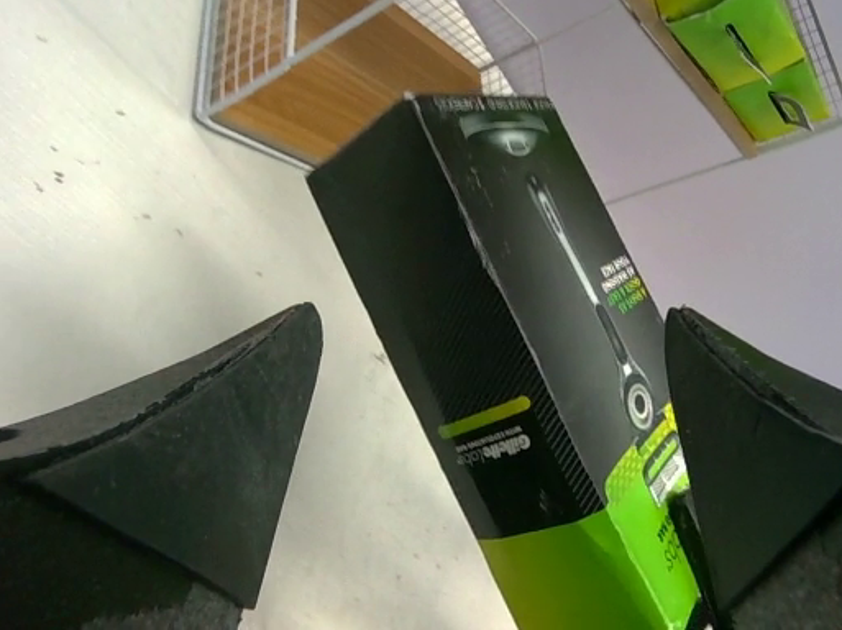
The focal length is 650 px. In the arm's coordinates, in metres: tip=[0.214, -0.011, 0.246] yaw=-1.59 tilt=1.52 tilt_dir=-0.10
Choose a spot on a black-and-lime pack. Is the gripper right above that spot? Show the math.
Black-and-lime pack: at (504, 292)
Where the gripper would land: (10, 457)
Offset right in the image ≈ 0.030 m
Offset up in the image ≈ 0.026 m
Image right, in the arm's axes = (cos(yaw), sin(yaw)) = (cos(-1.59), sin(-1.59)) = (-0.019, -1.000)
Image up, in the arm's axes = (-sin(yaw), cos(yaw)) = (1.000, -0.019)
Move = offset right · image right + offset up · image up = 0.030 · (-0.019, -1.000) + 0.026 · (1.000, -0.019) = (0.025, -0.030) m
Goal = tip + move = (0.214, -0.011) + (0.025, -0.030) = (0.239, -0.041) m
Distance to move = √(0.025² + (-0.030)²) = 0.039 m
Lined up (within 0.02 m)? 0.039 ≥ 0.02, so no
